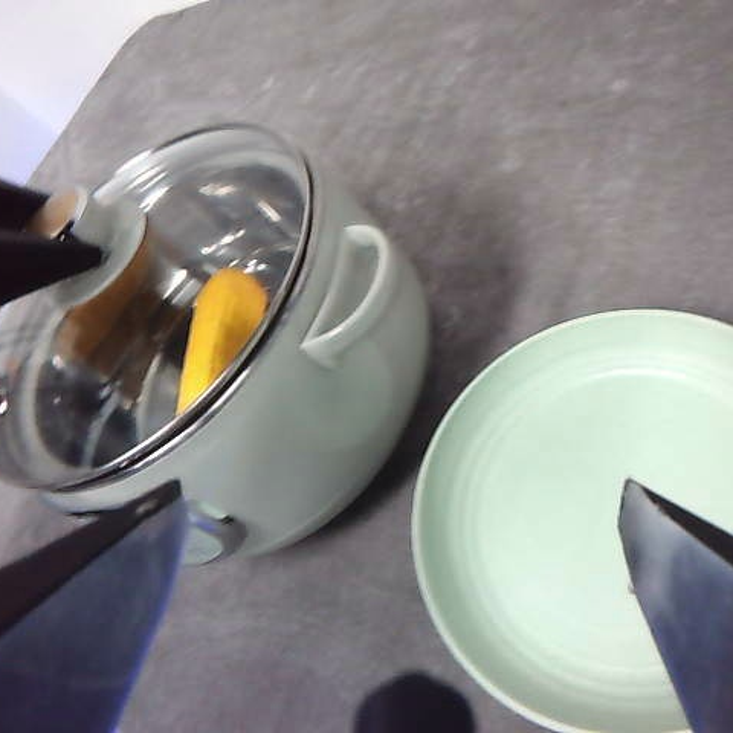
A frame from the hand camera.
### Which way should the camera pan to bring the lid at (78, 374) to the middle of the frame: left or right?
left

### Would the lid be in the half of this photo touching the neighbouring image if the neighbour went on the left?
yes

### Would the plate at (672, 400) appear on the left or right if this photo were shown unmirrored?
right

